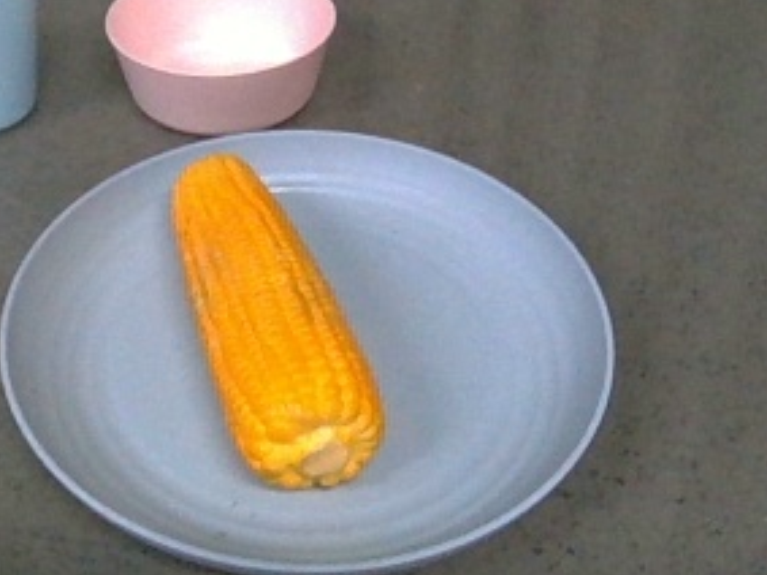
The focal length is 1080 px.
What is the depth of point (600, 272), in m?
0.465
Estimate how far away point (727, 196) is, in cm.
51.1
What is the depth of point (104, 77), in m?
0.612
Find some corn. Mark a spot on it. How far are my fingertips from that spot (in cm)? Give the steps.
Where the fingertips would meet: pixel (334, 377), depth ≈ 10.0 cm
Corn: pixel (275, 315), depth ≈ 37.3 cm
Forward = object depth − fingertip depth = 37.3 − 10.0 = 27.3 cm
Right of the fingertips ≈ 0.1 cm
Down from the fingertips ≈ 4.0 cm
Distance = √(forward² + right² + down²) = √(27.3² + 0.1² + 4.0²) = 27.6 cm
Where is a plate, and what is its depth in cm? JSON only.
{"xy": [467, 351], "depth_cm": 41.6}
